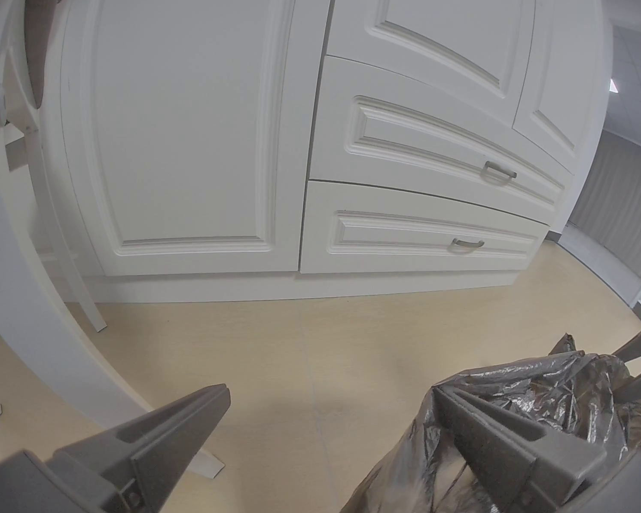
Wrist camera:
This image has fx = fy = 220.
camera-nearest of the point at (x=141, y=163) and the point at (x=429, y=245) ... the point at (x=141, y=163)
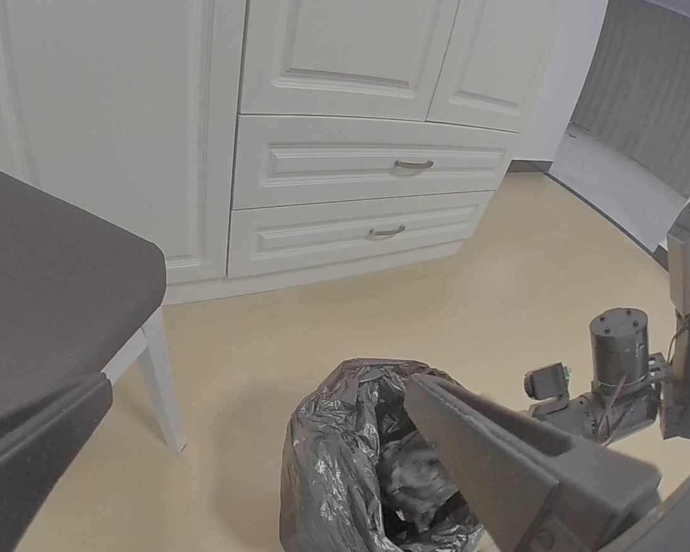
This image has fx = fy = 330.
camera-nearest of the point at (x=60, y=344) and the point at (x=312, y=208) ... the point at (x=60, y=344)
